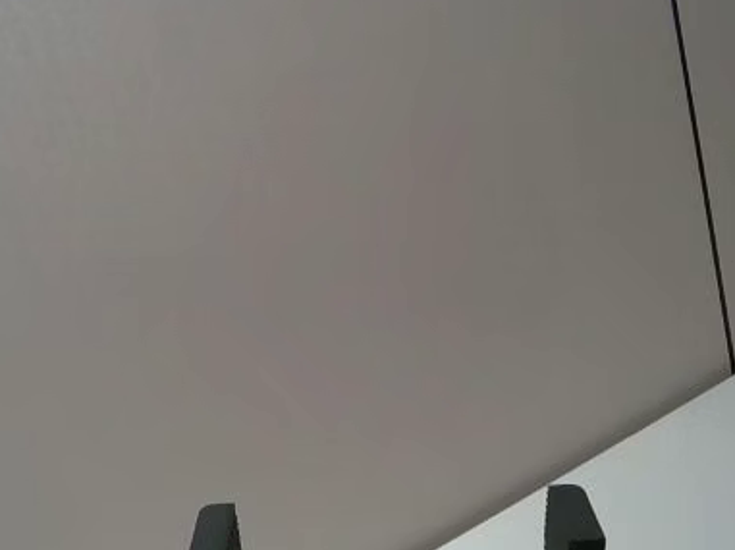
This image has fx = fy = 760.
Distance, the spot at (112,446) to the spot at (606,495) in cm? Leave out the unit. 27
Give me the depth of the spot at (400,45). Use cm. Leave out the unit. 42
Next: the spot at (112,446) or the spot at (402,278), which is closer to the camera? spot at (112,446)
